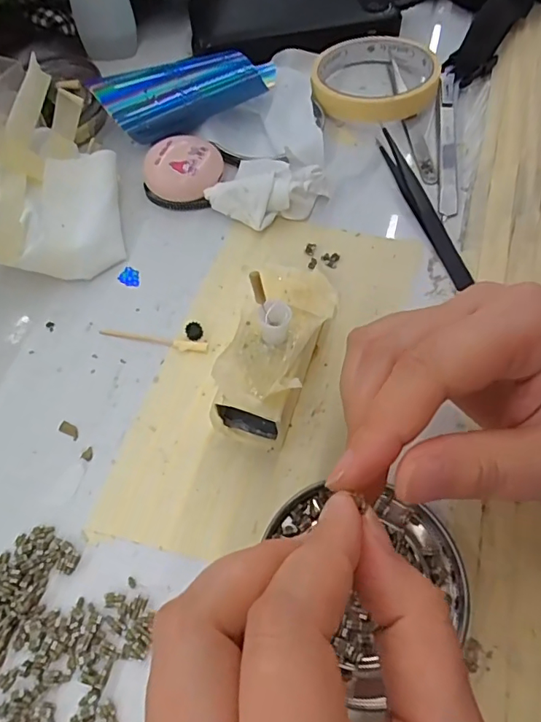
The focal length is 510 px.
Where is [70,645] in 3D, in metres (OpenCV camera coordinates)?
(-0.076, 0.108, 0.197)

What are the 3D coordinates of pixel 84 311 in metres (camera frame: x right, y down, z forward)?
(-0.102, -0.027, 0.278)

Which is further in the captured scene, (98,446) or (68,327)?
(68,327)

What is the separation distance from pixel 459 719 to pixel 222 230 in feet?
0.834

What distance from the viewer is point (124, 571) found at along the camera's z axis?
0.213 metres

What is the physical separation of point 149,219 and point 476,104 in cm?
24.3

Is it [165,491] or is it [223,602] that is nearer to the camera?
[223,602]

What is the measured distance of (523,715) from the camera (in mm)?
186

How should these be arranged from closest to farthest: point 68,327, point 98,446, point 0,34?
1. point 98,446
2. point 68,327
3. point 0,34

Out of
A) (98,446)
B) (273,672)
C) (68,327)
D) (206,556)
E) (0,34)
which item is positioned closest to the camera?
(273,672)

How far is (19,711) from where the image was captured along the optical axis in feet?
0.619

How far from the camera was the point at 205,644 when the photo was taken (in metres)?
0.110

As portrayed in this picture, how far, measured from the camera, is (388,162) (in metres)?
0.330

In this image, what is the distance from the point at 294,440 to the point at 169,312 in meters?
0.099

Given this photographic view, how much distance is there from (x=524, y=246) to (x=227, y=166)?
0.616ft

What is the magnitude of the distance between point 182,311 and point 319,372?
82mm

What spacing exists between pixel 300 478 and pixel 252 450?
25mm

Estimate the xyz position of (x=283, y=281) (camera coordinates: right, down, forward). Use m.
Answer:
(0.006, -0.038, 0.243)

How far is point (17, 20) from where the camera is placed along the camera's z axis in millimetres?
399

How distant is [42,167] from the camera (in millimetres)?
291

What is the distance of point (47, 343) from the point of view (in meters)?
0.269

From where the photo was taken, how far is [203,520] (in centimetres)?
22.4

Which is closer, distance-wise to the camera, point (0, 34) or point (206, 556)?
point (206, 556)
